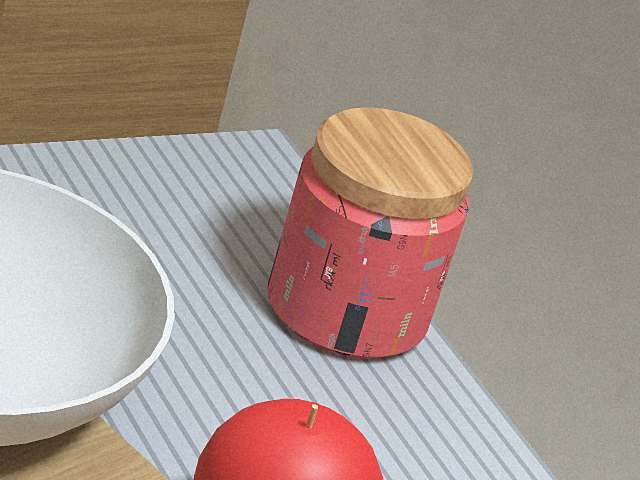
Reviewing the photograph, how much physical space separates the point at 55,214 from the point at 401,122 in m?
0.167

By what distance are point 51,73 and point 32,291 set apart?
1.389 m

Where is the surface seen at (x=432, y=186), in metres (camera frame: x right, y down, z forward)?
(0.051, -0.024, 0.892)

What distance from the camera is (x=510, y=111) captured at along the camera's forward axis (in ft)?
8.984

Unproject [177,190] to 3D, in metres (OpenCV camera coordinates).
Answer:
(-0.073, -0.025, 1.018)

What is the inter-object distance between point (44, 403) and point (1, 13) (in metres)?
1.396

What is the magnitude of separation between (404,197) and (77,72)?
143.7cm

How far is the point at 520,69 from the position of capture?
285.0 centimetres

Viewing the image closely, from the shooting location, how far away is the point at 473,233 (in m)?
2.453

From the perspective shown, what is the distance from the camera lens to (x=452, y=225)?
2.971 feet

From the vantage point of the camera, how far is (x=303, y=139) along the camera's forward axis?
2541mm

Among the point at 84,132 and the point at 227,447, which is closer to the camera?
the point at 227,447

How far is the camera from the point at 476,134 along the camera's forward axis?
266.2cm

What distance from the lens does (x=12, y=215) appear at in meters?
0.905

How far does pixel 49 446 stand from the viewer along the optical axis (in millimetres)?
832

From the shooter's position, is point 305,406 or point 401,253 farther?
point 401,253
